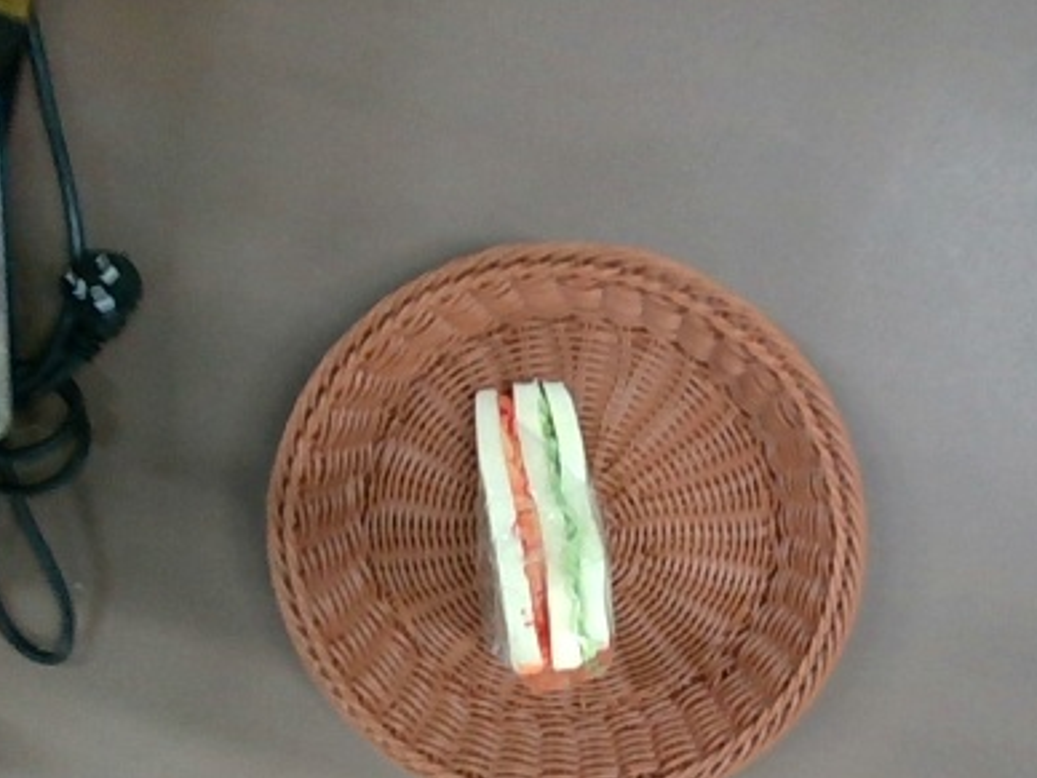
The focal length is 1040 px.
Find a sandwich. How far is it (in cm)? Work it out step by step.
Position in the image: (541, 528)
Opposite edges: (486, 535), (600, 519)
Size in the image = √((600 - 486)² + (535 - 519)²) = 115 px
Actual size ≈ 5.3 cm
Depth = focal length × actual size / size in the image = 1040 × 5.3 / 115 = 47.9 cm
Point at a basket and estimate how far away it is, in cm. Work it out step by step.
Position in the image: (765, 511)
Opposite edges: (268, 532), (864, 532)
Size in the image = 864 - 268 = 596 px
Actual size ≈ 29.4 cm
Depth = focal length × actual size / size in the image = 1040 × 29.4 / 596 = 51.3 cm
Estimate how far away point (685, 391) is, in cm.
53.4
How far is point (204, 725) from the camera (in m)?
0.593
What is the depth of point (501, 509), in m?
0.475
